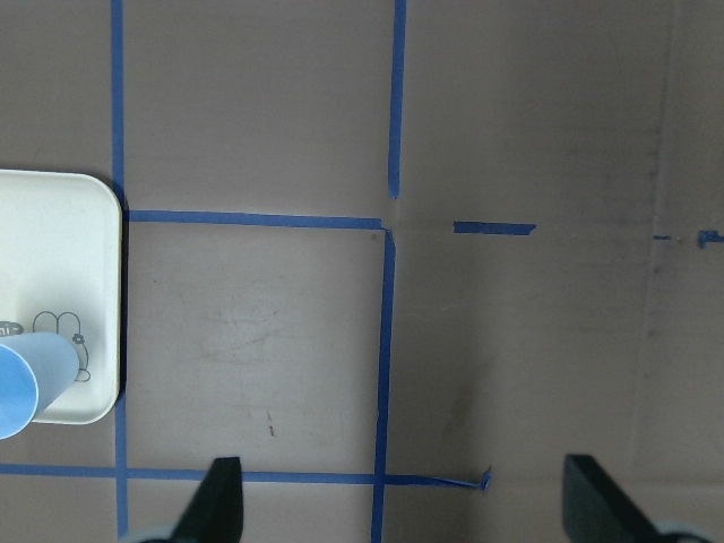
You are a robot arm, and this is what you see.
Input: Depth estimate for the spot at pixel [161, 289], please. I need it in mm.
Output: 469 mm.
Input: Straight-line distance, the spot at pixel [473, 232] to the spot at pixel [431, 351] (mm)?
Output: About 115 mm apart.
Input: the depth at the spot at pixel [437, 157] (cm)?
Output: That's 46.2 cm.
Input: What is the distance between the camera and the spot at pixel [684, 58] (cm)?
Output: I'd say 45.8 cm.
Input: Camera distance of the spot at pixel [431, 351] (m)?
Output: Approximately 0.481 m.
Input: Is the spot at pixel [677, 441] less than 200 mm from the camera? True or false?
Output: false
